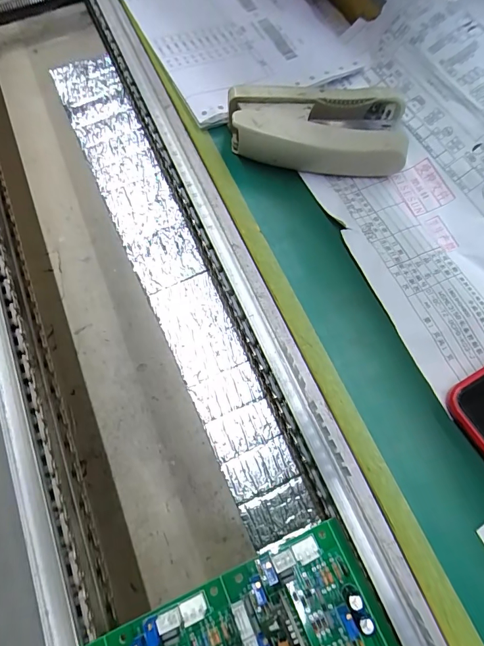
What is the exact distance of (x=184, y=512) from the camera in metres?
0.29

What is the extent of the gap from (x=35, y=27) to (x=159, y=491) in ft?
1.94

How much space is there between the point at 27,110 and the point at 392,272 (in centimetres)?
47.3

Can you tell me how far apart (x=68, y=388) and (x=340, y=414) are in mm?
245

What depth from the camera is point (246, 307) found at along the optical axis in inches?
9.03

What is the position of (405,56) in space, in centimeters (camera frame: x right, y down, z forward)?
(11.9, -19.4, 27.3)

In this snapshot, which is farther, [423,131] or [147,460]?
[147,460]

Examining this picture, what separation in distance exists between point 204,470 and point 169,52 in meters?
0.33

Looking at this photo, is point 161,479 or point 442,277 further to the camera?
point 161,479

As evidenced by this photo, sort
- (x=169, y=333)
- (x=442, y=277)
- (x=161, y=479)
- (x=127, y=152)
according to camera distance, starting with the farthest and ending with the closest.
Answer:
1. (x=127, y=152)
2. (x=169, y=333)
3. (x=161, y=479)
4. (x=442, y=277)

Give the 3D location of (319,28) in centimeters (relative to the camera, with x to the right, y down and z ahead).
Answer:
(6.3, -23.8, 30.4)

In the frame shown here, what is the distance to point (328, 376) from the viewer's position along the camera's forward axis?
203 mm

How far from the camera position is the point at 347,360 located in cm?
21.1

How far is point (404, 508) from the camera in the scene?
181 mm

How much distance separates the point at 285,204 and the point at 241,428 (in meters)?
0.18

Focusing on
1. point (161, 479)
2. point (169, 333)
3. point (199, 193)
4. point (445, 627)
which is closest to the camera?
point (445, 627)

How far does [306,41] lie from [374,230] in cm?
17.6

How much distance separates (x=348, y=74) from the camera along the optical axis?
11.30 inches

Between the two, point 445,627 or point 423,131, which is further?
point 423,131

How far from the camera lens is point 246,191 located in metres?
0.25

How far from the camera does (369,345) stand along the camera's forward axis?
21.7cm

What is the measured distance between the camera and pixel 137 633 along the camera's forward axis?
180mm

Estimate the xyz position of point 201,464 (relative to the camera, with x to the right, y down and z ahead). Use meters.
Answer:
(-0.033, 0.115, 0.304)
